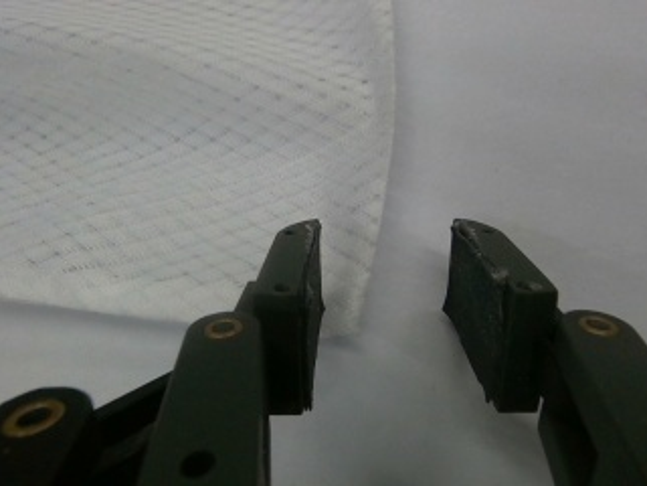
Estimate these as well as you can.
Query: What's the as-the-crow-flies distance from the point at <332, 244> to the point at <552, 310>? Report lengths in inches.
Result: Roughly 3.0 in
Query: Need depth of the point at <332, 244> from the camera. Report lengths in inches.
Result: Roughly 5.5 in
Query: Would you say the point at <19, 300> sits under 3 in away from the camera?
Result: Nope
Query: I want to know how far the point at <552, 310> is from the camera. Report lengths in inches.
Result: Roughly 2.8 in
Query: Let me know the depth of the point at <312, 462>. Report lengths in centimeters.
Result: Roughly 12.2 cm
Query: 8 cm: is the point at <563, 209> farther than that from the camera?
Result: Yep
